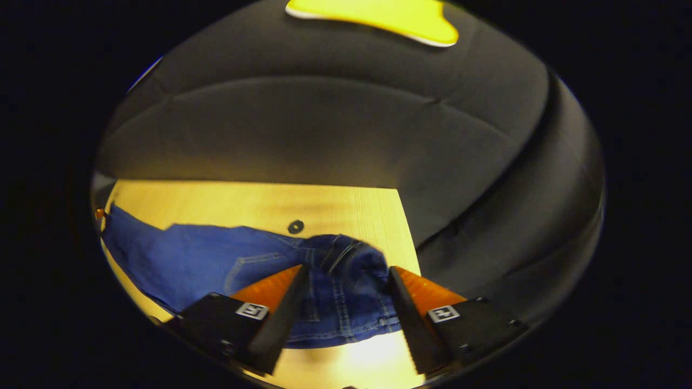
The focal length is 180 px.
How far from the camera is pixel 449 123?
191 millimetres

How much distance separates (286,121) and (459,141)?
25.4 cm

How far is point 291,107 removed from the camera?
16.0 cm

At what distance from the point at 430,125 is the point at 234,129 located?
0.255 metres

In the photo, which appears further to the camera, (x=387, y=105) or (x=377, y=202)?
(x=377, y=202)

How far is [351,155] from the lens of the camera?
9.31 inches

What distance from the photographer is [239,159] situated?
211mm

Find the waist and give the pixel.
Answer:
(346, 259)

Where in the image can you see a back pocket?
(254, 267)

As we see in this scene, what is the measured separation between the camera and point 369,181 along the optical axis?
29.4 centimetres

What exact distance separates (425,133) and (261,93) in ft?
0.702

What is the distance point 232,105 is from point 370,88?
0.515 feet

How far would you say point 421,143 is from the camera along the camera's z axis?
0.731ft

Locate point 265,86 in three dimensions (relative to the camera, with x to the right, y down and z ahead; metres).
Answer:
(-0.085, -0.133, 0.129)

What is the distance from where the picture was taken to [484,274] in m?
0.351

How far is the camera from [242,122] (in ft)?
0.535

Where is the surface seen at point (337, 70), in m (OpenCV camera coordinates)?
(-0.009, -0.143, 0.125)

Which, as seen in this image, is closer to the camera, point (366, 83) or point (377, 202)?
point (366, 83)

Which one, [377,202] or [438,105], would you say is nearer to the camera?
[438,105]
